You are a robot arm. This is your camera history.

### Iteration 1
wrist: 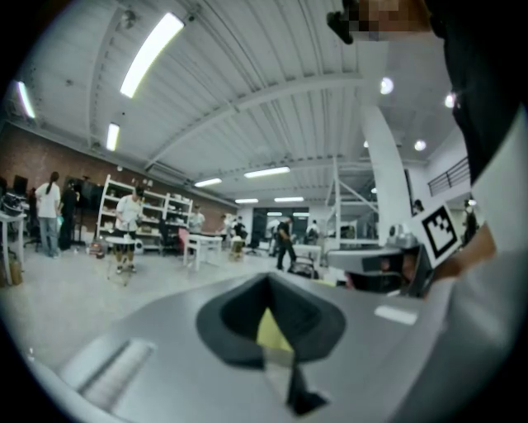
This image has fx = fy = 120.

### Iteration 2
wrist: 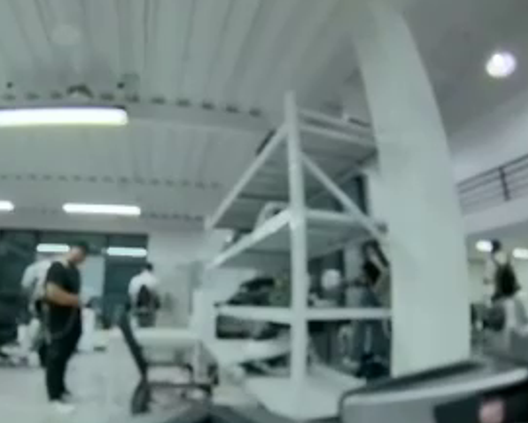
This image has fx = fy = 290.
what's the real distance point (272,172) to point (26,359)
448 cm
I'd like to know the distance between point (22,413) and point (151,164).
330 cm
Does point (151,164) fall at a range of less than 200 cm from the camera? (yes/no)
No
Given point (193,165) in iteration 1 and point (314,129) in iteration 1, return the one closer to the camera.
Point (314,129) in iteration 1
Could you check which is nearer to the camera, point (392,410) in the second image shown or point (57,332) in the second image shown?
Point (392,410) in the second image shown
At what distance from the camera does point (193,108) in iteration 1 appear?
153 cm
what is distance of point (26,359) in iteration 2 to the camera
311 cm
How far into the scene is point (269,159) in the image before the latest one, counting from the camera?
304 cm
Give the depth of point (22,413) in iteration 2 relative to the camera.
159 cm
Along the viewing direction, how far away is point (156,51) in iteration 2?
209 cm
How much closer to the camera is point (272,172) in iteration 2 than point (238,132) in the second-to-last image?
31 cm
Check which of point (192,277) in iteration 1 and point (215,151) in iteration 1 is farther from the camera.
Point (215,151) in iteration 1
